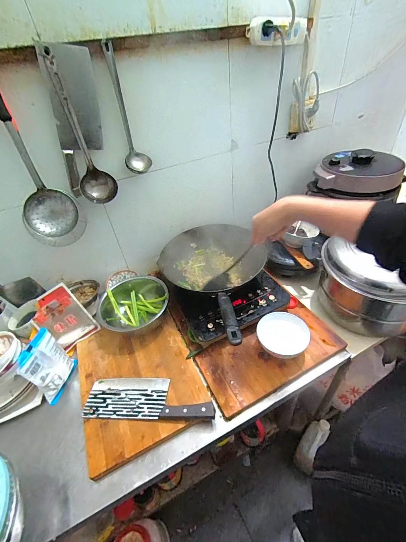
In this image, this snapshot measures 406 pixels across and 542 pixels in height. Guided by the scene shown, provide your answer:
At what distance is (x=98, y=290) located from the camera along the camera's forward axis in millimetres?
871

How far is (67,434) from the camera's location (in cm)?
58.0

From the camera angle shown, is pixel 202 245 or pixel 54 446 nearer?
pixel 54 446

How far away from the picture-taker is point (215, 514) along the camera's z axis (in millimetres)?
1032

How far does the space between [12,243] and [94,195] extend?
0.31 meters

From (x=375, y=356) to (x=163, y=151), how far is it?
42.69 inches

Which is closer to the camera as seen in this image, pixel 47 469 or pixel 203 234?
pixel 47 469

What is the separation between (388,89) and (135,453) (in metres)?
1.50

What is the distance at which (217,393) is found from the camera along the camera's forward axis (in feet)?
1.96

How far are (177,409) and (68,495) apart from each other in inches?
10.24

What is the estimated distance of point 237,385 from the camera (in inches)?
23.61

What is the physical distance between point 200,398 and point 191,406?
0.103 feet

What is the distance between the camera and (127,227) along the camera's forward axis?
858 millimetres

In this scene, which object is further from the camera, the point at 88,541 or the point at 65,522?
the point at 88,541

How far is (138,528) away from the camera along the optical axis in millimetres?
863

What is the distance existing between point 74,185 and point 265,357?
670 mm

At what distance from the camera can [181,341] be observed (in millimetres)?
711

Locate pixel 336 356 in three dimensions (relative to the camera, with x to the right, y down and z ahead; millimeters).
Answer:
(341, 219, 638)

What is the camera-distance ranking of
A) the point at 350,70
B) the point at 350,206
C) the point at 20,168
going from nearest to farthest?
1. the point at 350,206
2. the point at 20,168
3. the point at 350,70

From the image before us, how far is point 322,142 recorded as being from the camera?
1.05 meters

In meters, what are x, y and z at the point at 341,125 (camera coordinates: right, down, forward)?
(0.569, -0.596, 1.029)

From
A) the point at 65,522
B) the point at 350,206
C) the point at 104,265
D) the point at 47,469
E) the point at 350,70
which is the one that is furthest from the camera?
the point at 350,70

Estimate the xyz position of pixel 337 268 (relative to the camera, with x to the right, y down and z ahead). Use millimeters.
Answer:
(355, -7, 661)
